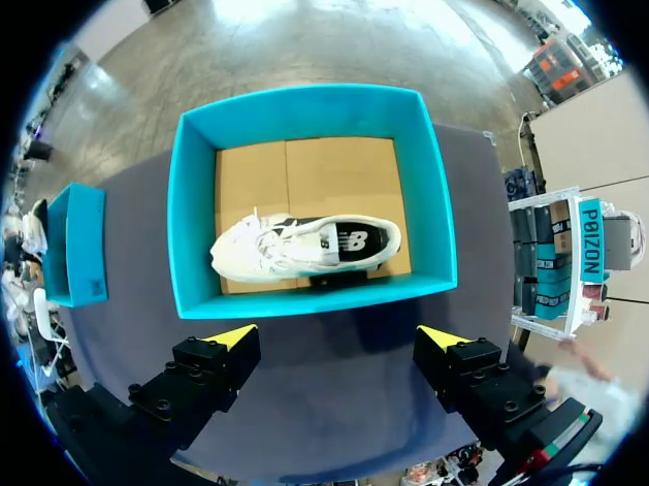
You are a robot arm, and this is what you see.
depth of the surface at (x=418, y=428) = 0.368 m
nearest pick (the surface at (x=292, y=247), the surface at (x=299, y=420)) = The surface at (x=292, y=247)
the surface at (x=483, y=112) z-depth = 1.312 m
the surface at (x=299, y=420) ↔ the surface at (x=369, y=332) distance = 0.268 m
measured depth of the surface at (x=336, y=287) = 0.334 m
sensor-to-surface at (x=369, y=332) distance = 0.377 m
